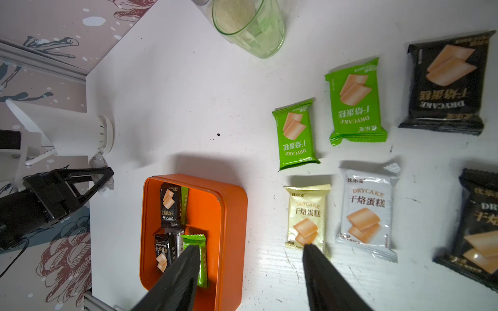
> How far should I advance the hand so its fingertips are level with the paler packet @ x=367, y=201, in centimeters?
7.8 cm
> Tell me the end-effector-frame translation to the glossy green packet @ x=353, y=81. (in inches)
4.4 in to the right, 2.7 in up and 5.5 in forward
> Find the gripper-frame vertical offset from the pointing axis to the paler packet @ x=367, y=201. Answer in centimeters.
3.3 cm down
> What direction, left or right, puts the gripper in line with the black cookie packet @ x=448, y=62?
right
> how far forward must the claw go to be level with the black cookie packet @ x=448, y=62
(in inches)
4.2 in
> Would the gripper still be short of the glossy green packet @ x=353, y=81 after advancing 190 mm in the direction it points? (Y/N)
N
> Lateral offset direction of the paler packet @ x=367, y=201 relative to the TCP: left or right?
right
